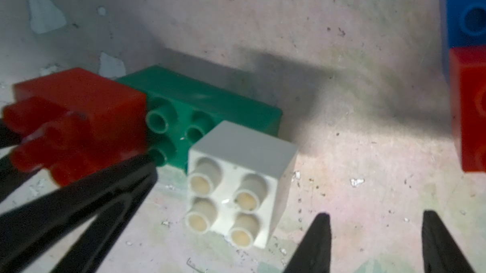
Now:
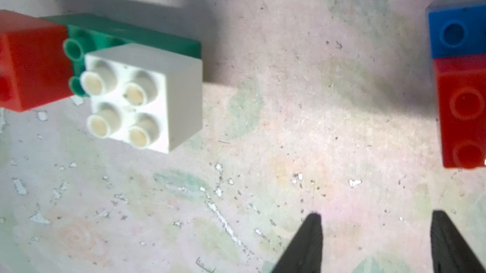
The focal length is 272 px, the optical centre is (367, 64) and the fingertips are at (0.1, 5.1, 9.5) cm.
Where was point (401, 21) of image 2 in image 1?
[412, 5]
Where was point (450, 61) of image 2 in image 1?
[472, 50]
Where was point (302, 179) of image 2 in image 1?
[299, 178]
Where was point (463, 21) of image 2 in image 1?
out of view
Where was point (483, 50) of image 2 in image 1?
out of view
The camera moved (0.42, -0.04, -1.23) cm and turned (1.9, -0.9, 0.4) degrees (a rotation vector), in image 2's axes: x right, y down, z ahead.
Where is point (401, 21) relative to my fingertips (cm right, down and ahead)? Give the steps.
Same point in image 1: (412, 5)
Lens distortion: small
Without the rotation = (412, 5) rotated by (-1.9, 0.9, -0.4) degrees = (416, 14)
Parallax in x = 416 - 401 = 15 px
Pixels from centre = 416 - 367 = 49 px
Depth = (focal length * move right - pixels from centre * move ahead) / parallax = (272 * 0.42 - 49 * (-1.23)) / 15 = (114.24 - (-60.27)) / 15 = 174.51 / 15 = 11.6 cm
Right of the camera = (x - centre x) * depth / focal length = (401 - 367) * 11.6 / 272 = 1.4 cm
Down from the camera = (y - centre y) * depth / focal length = (21 - 64) * 11.6 / 272 = -1.8 cm
Offset = (right, down, depth) - fingertips = (1.4, -1.8, 11.6) - (0.1, 5.1, 9.5) = (1.3, -6.9, 2.1) cm
Is that point where the fingertips would close? no
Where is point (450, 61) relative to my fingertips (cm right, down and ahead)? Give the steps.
Same point in image 1: (472, 50)
Lens distortion: small
Without the rotation = (472, 50) rotated by (-1.9, 0.9, -0.4) degrees = (477, 58)
Parallax in x = 477 - 450 = 27 px
Pixels from centre = 477 - 367 = 110 px
Depth = (focal length * move right - pixels from centre * move ahead) / parallax = (272 * 0.42 - 110 * (-1.23)) / 27 = (114.24 - (-135.3)) / 27 = 249.54 / 27 = 9.2 cm
Right of the camera = (x - centre x) * depth / focal length = (450 - 367) * 9.2 / 272 = 2.8 cm
Down from the camera = (y - centre y) * depth / focal length = (61 - 64) * 9.2 / 272 = -0.1 cm
Offset = (right, down, depth) - fingertips = (2.8, -0.1, 9.2) - (0.1, 5.1, 9.5) = (2.7, -5.2, -0.3) cm
Is that point where the fingertips would close? no
